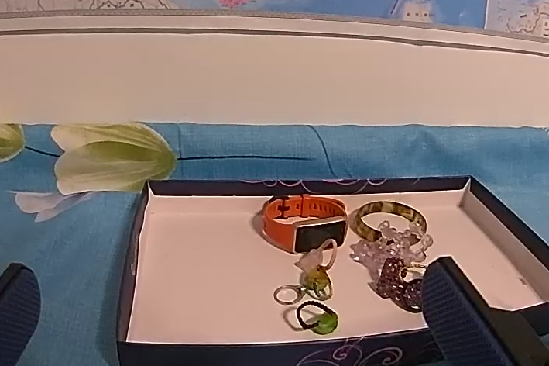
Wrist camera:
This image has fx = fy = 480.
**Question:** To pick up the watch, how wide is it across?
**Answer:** 6.2 cm.

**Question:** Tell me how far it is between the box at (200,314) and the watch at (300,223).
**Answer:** 10.0 cm.

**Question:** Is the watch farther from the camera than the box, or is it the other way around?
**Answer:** The watch.

